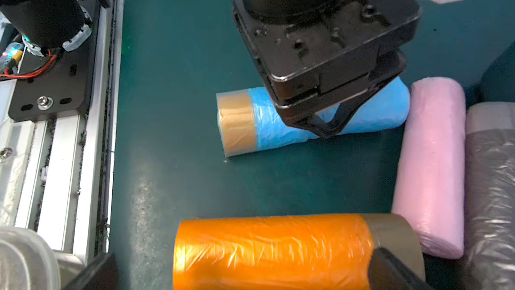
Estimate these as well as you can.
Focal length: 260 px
compared to the pink roll at [430, 161], the dark grey roll at [508, 208] is more to the right in this shot.
The vertical direction in the picture that takes the pink roll at [430, 161] to the dark grey roll at [508, 208] is down.
